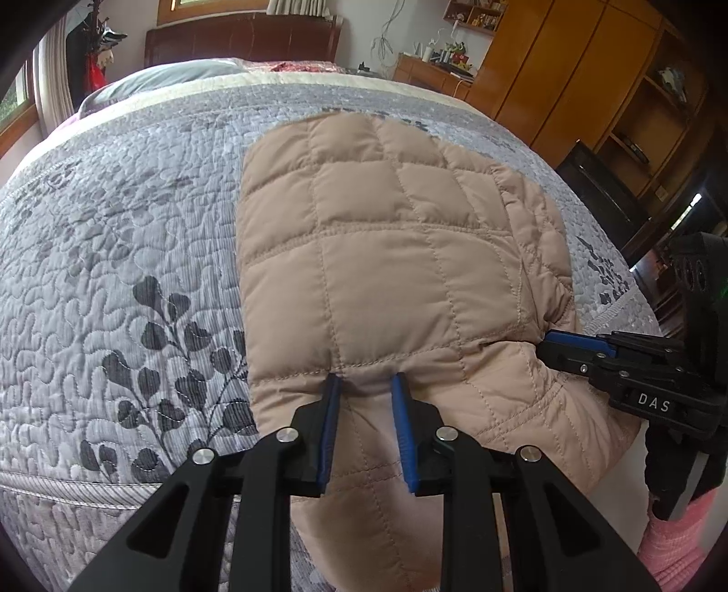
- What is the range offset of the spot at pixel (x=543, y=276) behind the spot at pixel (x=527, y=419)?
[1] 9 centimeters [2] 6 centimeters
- 2
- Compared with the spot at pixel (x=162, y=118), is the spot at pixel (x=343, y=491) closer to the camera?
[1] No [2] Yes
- 2
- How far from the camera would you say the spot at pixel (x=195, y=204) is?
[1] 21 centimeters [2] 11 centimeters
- 1
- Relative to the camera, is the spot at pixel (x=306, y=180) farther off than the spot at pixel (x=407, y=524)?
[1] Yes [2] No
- 1
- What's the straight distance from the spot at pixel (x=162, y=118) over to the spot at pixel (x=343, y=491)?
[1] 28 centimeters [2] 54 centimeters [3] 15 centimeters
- 2
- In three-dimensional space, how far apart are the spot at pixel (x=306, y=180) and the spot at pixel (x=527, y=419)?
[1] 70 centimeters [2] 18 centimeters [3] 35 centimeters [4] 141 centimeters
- 2
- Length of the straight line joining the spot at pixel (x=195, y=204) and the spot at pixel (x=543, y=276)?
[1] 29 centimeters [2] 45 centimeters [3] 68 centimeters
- 1
